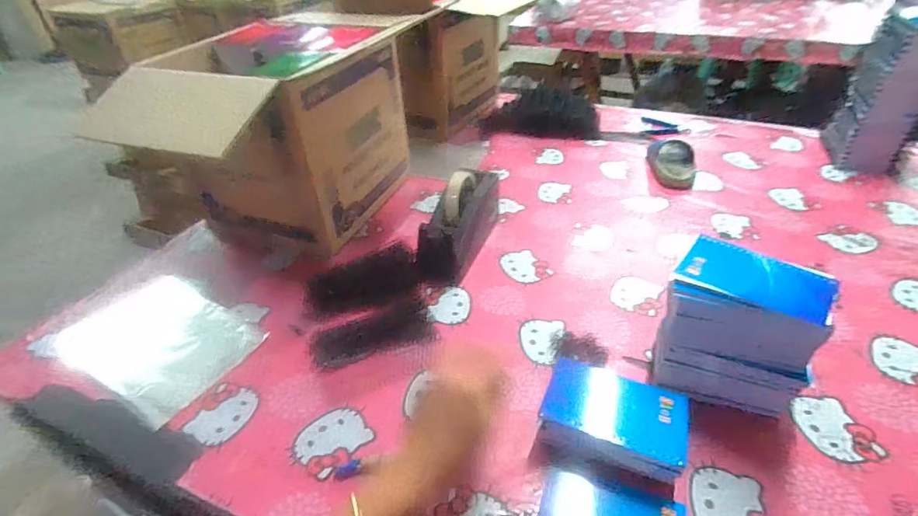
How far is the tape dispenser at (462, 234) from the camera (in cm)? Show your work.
Opposite edges: (493, 172), (426, 280)
Actual size ≈ 20.6 cm
Size in the image = √((493 - 426)² + (280 - 172)²) = 127 px
Focal length ≈ 460 px
Distance = focal length × actual size / size in the image = 460 × 20.6 / 127 = 74.6 cm
